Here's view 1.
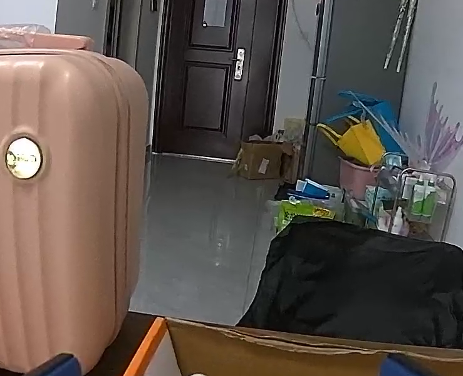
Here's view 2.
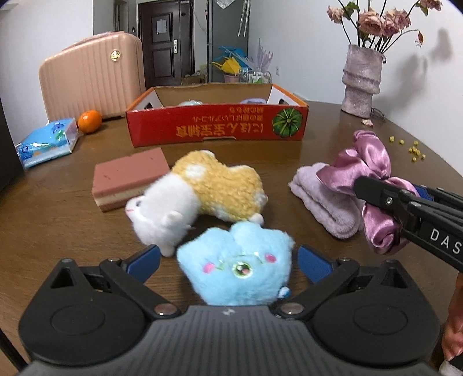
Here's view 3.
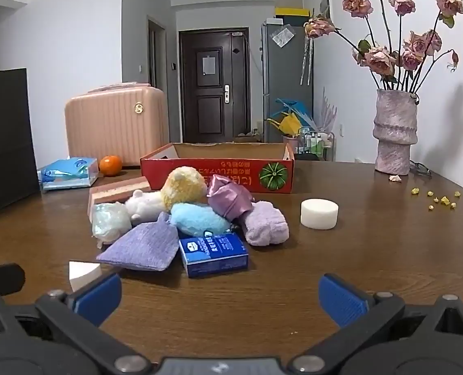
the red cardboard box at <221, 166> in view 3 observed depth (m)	0.63
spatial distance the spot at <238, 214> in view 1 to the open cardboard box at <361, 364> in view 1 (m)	2.97
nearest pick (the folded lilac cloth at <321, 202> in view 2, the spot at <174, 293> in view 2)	spot at <174, 293> in view 2
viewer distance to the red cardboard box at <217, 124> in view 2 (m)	0.36
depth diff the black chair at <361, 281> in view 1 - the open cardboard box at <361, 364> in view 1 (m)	0.77
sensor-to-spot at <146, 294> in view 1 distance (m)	2.10
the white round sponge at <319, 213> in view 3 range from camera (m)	0.45
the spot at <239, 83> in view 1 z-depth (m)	4.53
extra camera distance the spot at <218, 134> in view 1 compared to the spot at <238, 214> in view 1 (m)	1.42
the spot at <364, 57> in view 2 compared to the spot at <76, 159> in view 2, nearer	spot at <76, 159> in view 2
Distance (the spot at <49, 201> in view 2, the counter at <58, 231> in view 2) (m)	0.08
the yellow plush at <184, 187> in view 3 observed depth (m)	0.43
